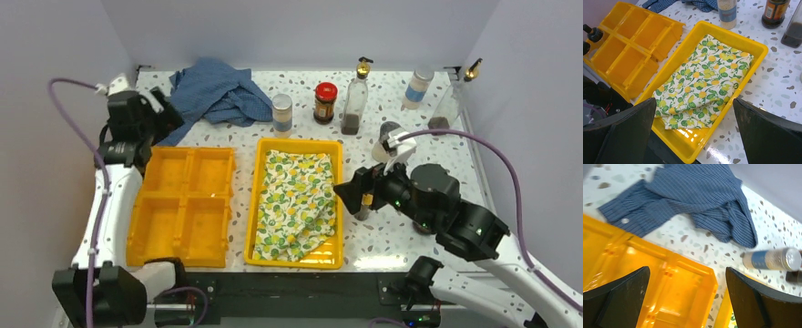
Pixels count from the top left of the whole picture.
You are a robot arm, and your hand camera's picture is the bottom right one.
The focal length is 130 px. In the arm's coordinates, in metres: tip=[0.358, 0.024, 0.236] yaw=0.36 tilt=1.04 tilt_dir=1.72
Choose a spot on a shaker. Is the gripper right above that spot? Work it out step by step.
Shaker: pixel (771, 260)
Going straight down, the gripper lands at: (666, 269)
Gap right in the picture ≈ 0.265 m
Gap up in the picture ≈ 0.024 m
Picture right, in the arm's axes = (cos(yaw), sin(yaw)) = (cos(0.36), sin(0.36)) = (0.936, 0.352)
Picture up, in the arm's axes = (-sin(yaw), cos(yaw)) = (-0.352, 0.936)
Move = gap right × picture right + gap up × picture up = 0.265 × (0.936, 0.352) + 0.024 × (-0.352, 0.936) = (0.240, 0.116) m
Goal = tip + move = (0.358, 0.024) + (0.240, 0.116) = (0.598, 0.140) m
Distance to move = √(0.240² + 0.116²) = 0.267 m
Lined up (within 0.02 m)? 0.267 ≥ 0.02, so no
